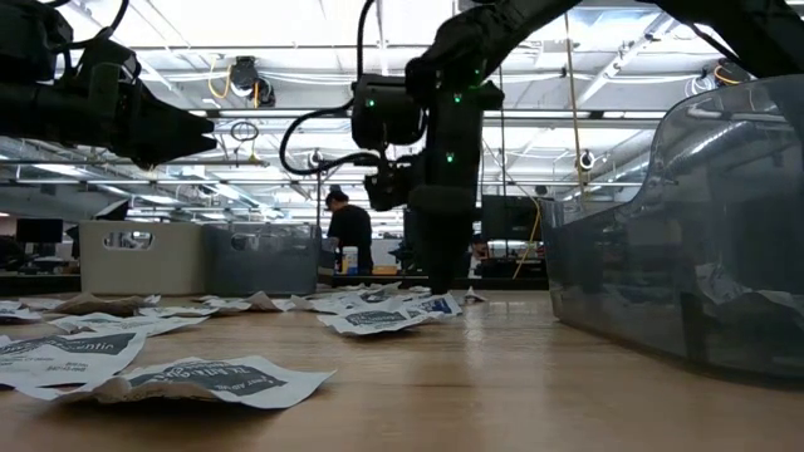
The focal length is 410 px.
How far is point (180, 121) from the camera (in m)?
0.42
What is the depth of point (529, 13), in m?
0.41
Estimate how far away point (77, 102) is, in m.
0.40
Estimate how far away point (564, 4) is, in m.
0.43
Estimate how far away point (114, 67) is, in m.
0.36
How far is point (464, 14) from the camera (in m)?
0.41
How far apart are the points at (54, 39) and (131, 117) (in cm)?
14.0
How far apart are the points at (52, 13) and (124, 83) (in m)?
0.13
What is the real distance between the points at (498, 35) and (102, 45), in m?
0.40
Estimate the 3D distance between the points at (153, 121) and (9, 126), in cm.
12.8
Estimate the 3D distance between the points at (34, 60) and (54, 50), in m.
0.02
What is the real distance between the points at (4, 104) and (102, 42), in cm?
10.5
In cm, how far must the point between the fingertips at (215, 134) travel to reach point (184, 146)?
5.0
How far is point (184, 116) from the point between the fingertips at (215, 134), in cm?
5.0
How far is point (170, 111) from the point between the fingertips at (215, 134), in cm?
6.0
